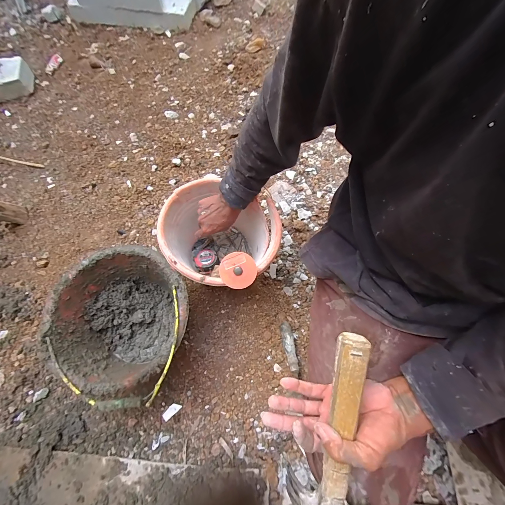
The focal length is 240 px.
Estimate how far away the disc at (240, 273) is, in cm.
51.1
